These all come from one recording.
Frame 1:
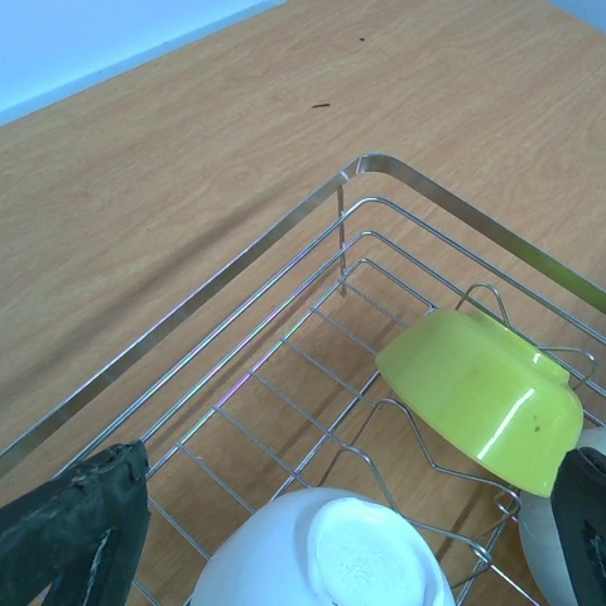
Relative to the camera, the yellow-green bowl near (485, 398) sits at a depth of two hundred fifteen millimetres.
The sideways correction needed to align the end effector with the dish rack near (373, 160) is ten millimetres to the right.
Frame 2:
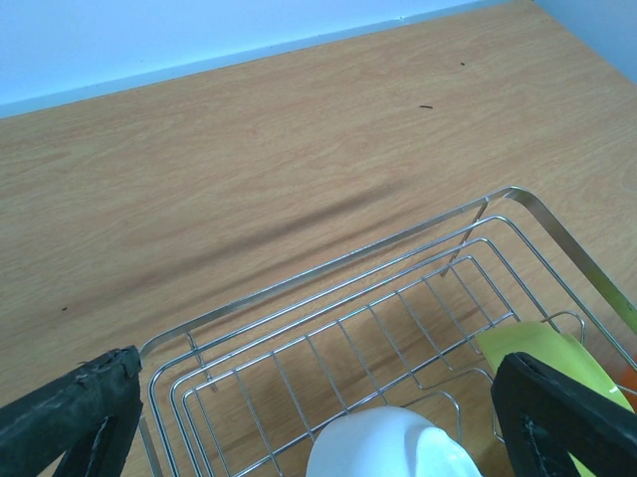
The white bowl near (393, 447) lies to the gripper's right.
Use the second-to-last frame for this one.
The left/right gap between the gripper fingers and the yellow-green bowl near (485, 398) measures fifty-seven millimetres to the right.
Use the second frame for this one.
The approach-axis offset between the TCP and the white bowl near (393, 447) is fifty-seven millimetres.
